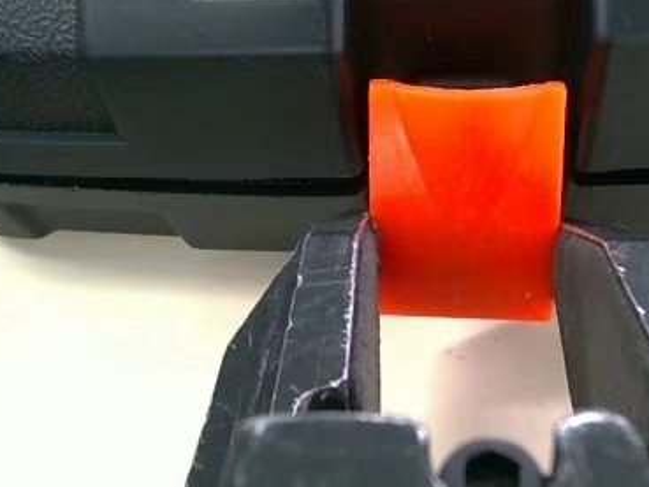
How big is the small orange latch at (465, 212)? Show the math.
Actual span ≈ 3.3 cm
Opposite edges: (463, 316), (468, 91)
Span in the image = sqrt((468 - 463)^2 + (316 - 91)^2) = 225 px
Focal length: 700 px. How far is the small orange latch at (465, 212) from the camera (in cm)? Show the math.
Distance from the camera = focal length * actual span / span in the image = 700 * 3.3 / 225 = 10.3 cm
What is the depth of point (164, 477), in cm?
12.1
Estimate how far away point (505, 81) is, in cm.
10.6
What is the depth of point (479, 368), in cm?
12.5
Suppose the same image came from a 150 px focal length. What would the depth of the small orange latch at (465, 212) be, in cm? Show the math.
Distance from the camera = focal length * actual span / span in the image = 150 * 3.3 / 225 = 2.2 cm
